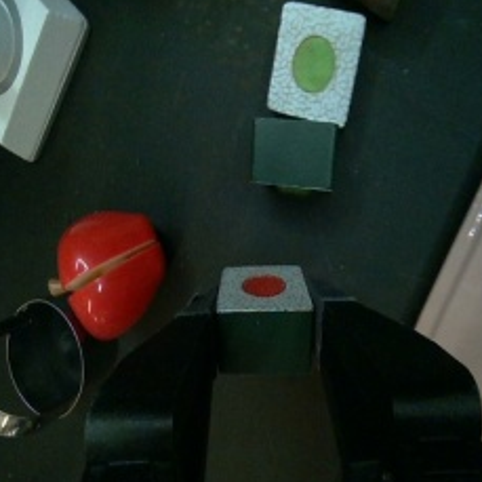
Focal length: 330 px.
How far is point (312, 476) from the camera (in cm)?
20.1
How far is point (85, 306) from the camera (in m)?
0.171
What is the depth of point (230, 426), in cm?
21.5
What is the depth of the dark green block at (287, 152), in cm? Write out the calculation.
Physical size ~ 3.5 cm
Opposite edges: (255, 150), (332, 157)
Size in pixels = sqrt((332 - 255)**2 + (157 - 150)**2) = 77 px
Distance from the camera = focal length * physical size / size in pixels = 330 * 3.5 / 77 = 15.0 cm
